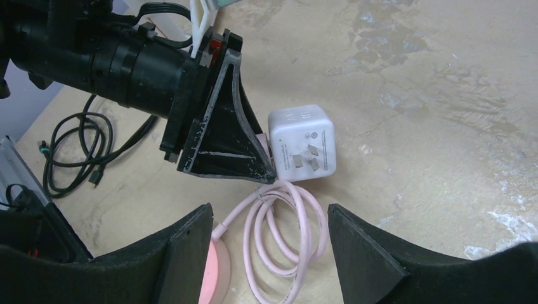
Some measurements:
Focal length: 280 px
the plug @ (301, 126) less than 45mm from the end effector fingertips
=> No.
